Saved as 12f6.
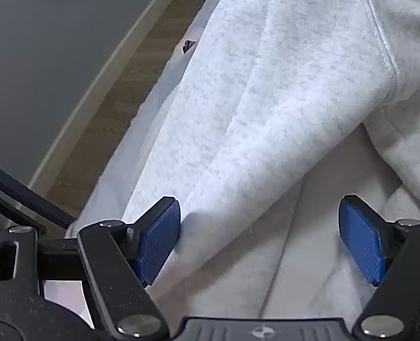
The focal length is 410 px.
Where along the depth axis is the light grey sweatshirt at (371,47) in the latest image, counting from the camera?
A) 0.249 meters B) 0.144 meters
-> B)
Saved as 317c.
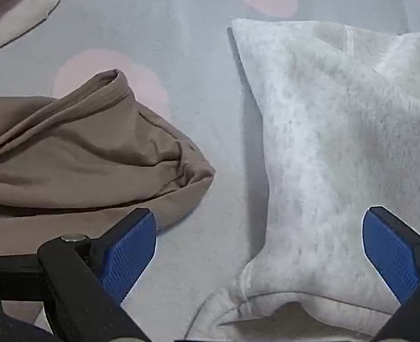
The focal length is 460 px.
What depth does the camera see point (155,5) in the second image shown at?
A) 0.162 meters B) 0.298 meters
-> B)
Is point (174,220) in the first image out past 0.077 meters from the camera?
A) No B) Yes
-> B)
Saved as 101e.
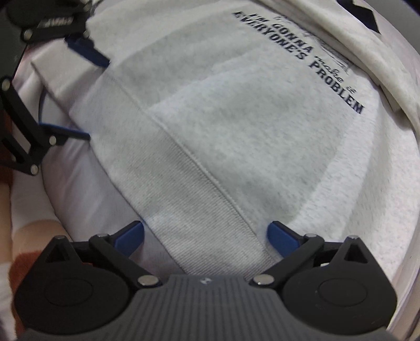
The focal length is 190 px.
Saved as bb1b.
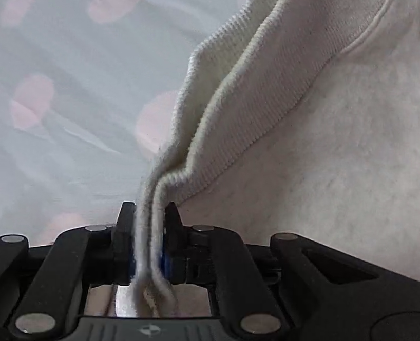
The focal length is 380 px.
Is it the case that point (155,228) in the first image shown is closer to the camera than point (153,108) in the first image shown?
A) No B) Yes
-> B)
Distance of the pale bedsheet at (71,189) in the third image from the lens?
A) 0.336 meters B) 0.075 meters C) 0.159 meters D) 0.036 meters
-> C)
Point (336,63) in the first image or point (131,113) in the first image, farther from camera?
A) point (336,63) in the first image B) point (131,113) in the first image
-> B)
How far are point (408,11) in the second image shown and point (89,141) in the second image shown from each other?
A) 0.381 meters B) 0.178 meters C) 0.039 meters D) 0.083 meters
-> A)
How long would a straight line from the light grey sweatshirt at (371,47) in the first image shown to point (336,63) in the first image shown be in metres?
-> 0.015 meters
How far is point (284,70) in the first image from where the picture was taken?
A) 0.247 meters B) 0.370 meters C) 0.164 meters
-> C)
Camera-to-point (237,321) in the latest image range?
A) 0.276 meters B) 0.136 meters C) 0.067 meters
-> C)
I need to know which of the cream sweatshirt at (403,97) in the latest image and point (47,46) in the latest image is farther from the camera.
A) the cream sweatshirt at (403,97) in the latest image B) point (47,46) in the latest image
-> B)
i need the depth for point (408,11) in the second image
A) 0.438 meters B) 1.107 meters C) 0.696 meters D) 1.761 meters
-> A)
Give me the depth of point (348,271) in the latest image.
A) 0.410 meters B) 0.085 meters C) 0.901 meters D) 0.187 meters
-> B)
